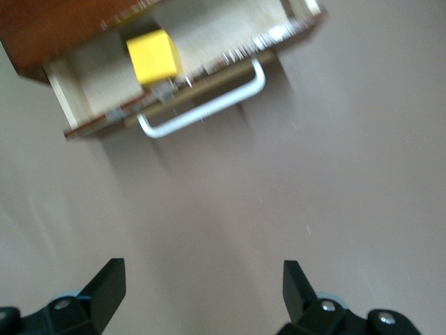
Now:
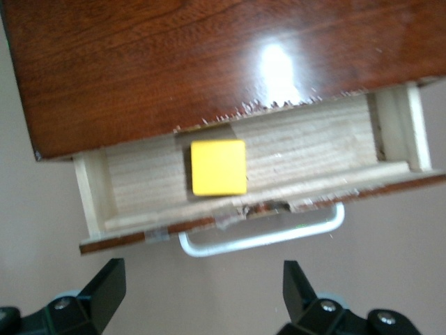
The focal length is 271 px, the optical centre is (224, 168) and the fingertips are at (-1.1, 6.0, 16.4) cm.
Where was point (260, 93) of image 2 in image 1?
out of view
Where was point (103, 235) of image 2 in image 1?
[79, 124]
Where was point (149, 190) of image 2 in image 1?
[114, 94]
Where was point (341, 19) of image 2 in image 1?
out of view
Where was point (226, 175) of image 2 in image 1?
[158, 60]
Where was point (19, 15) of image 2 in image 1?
out of view
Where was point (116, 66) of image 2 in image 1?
out of view
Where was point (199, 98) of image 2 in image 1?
out of view
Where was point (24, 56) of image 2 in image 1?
out of view
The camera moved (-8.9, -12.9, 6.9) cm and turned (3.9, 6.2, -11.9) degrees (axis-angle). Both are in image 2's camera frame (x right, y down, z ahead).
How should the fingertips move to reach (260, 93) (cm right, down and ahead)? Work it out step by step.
Same point in image 1: out of view, so can't triangulate
Depth ~ 21.0 cm
Right of the camera = (x - centre x) * depth / focal length = (260 - 224) * 21.0 / 271 = 2.8 cm
Down from the camera = (y - centre y) * depth / focal length = (93 - 168) * 21.0 / 271 = -5.8 cm
From the fingertips = (right, down, depth) - fingertips = (2.8, -5.8, 21.0) - (-1.1, 6.0, 16.4) = (3.9, -11.8, 4.6) cm
Between the fingers? no
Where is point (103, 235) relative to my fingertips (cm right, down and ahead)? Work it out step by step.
Same point in image 1: (79, 124)
Lens distortion: small
Without the rotation = (79, 124) rotated by (-3.9, -6.2, 11.9) degrees = (53, 107)
Parallax in y = 107 - 235 = -128 px
Pixels from centre = 107 - 168 = -61 px
Depth = (focal length * move down - pixels from centre * move ahead) / parallax = (271 * (-12.9) - (-61) * 6.9) / (-128) = (-3495.9 - (-420.9)) / (-128) = -3075 / (-128) = 24.0 cm
Right of the camera = (x - centre x) * depth / focal length = (103 - 224) * 24.0 / 271 = -10.7 cm
Down from the camera = (y - centre y) * depth / focal length = (235 - 168) * 24.0 / 271 = 5.9 cm
From the fingertips = (right, down, depth) - fingertips = (-10.7, 5.9, 24.0) - (-1.1, 6.0, 16.4) = (-9.6, -0.1, 7.6) cm
Between the fingers? no
